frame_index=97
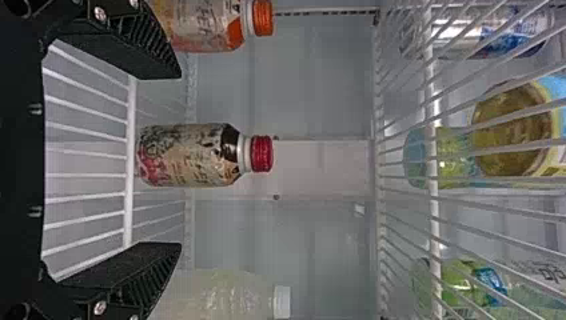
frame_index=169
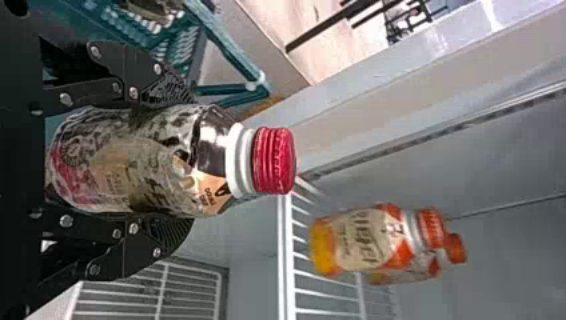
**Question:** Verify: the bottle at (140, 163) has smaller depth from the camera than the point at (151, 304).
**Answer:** yes

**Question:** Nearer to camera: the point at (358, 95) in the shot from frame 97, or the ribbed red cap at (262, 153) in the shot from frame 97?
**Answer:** the ribbed red cap at (262, 153) in the shot from frame 97

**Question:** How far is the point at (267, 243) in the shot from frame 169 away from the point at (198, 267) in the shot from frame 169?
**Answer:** approximately 0.227 m

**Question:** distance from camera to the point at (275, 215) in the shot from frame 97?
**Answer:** approximately 0.439 m

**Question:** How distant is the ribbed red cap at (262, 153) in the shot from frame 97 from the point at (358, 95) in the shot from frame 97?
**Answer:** approximately 0.226 m

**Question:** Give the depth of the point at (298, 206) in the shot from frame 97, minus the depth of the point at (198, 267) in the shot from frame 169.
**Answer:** -0.268 m

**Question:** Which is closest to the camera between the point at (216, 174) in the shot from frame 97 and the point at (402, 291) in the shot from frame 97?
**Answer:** the point at (216, 174) in the shot from frame 97

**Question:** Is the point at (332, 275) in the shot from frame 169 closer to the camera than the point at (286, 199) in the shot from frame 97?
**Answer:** yes

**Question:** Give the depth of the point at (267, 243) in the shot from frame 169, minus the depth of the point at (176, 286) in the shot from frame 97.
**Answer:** 0.300 m

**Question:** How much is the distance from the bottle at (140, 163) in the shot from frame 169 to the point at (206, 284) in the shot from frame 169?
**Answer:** approximately 0.658 m

